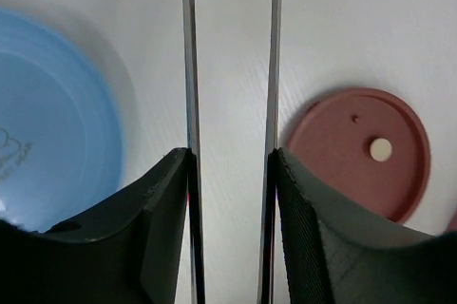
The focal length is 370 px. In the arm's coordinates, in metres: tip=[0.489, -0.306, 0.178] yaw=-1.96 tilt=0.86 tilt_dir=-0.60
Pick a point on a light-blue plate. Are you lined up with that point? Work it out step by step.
Light-blue plate: at (20, 144)
Where the gripper would land, going straight down: (185, 127)
Gap right in the image: about -0.123 m
Gap up in the image: about -0.009 m
Image right, in the arm's axes = (cos(yaw), sin(yaw)) = (cos(-1.96), sin(-1.96)) = (-0.379, -0.925)
Image up, in the arm's axes = (-sin(yaw), cos(yaw)) = (0.925, -0.379)
Move = gap right * image right + gap up * image up = -0.123 * (-0.379, -0.925) + (-0.009) * (0.925, -0.379) = (0.038, 0.117) m
New position = tip + move = (0.489, -0.306) + (0.038, 0.117) = (0.527, -0.189) m
Distance to move = sqrt(0.038^2 + 0.117^2) = 0.123 m
Lined up (within 0.02 m)? 0.123 >= 0.02, so no
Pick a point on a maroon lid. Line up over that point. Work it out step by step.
Maroon lid: at (360, 138)
Where the gripper would land, going straight down: (185, 127)
Gap right in the image: about 0.157 m
Gap up in the image: about -0.012 m
Image right, in the arm's axes = (cos(yaw), sin(yaw)) = (cos(-1.96), sin(-1.96)) = (-0.379, -0.925)
Image up, in the arm's axes = (-sin(yaw), cos(yaw)) = (0.925, -0.379)
Move = gap right * image right + gap up * image up = 0.157 * (-0.379, -0.925) + (-0.012) * (0.925, -0.379) = (-0.071, -0.141) m
New position = tip + move = (0.489, -0.306) + (-0.071, -0.141) = (0.418, -0.447) m
Distance to move = sqrt((-0.071)^2 + (-0.141)^2) = 0.158 m
Lined up already (within 0.02 m)? 0.158 >= 0.02, so no
